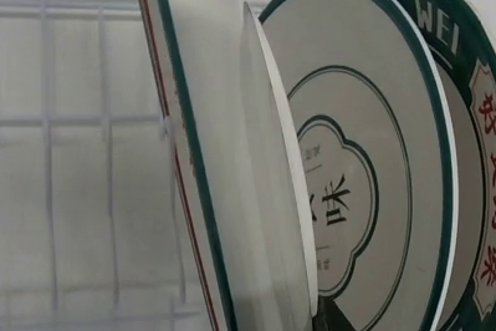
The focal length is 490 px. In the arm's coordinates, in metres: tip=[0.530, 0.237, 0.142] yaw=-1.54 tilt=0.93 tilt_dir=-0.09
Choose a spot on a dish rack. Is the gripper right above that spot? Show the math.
Dish rack: at (45, 274)
Going straight down, the gripper lands at: (292, 307)
Gap right in the picture ~ -0.121 m
Gap up in the picture ~ 0.009 m
Picture right, in the arm's axes = (cos(yaw), sin(yaw)) = (cos(-1.54), sin(-1.54)) = (0.031, -1.000)
Picture up, in the arm's axes = (-sin(yaw), cos(yaw)) = (1.000, 0.031)
Move = gap right * picture right + gap up * picture up = -0.121 * (0.031, -1.000) + 0.009 * (1.000, 0.031) = (0.005, 0.121) m
Goal = tip + move = (0.530, 0.237) + (0.005, 0.121) = (0.535, 0.358) m
Distance to move = sqrt(0.005**2 + 0.121**2) = 0.121 m
Lined up (within 0.02 m)? 0.121 >= 0.02, so no
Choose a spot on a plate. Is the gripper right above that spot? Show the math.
Plate: at (357, 67)
Going straight down, the gripper lands at: (292, 307)
Gap right in the picture ~ 0.029 m
Gap up in the picture ~ 0.085 m
Picture right, in the arm's axes = (cos(yaw), sin(yaw)) = (cos(-1.54), sin(-1.54)) = (0.031, -1.000)
Picture up, in the arm's axes = (-sin(yaw), cos(yaw)) = (1.000, 0.031)
Move = gap right * picture right + gap up * picture up = 0.029 * (0.031, -1.000) + 0.085 * (1.000, 0.031) = (0.086, -0.026) m
Goal = tip + move = (0.530, 0.237) + (0.086, -0.026) = (0.616, 0.211) m
Distance to move = sqrt(0.086**2 + (-0.026)**2) = 0.090 m
Lined up (within 0.02 m)? 0.090 >= 0.02, so no
